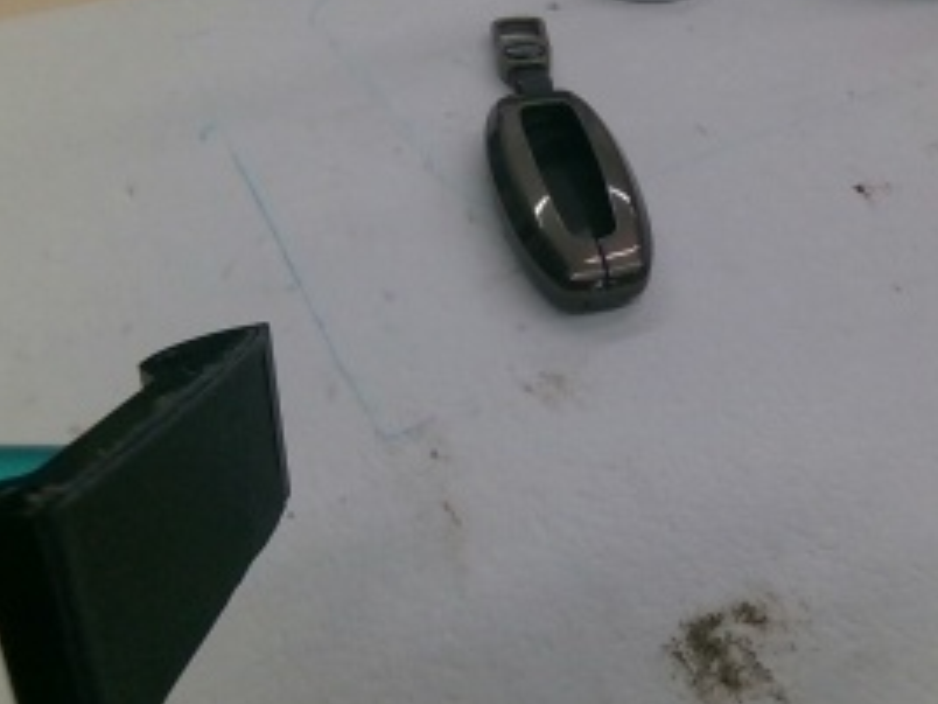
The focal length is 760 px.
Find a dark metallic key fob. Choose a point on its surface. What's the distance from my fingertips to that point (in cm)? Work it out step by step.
Where the fingertips would meet: pixel (632, 365), depth ≈ 11.4 cm
Dark metallic key fob: pixel (565, 176), depth ≈ 22.2 cm
Ahead = object depth − fingertip depth = 22.2 − 11.4 = 10.8 cm
Right of the fingertips ≈ -1.0 cm
Down from the fingertips ≈ -4.8 cm
Straight-line distance = √(ahead² + right² + down²) = √(10.8² + (-1.0)² + (-4.8)²) = 11.9 cm
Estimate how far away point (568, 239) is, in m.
0.204
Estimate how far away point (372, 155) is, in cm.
25.0
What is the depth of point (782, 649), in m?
0.149
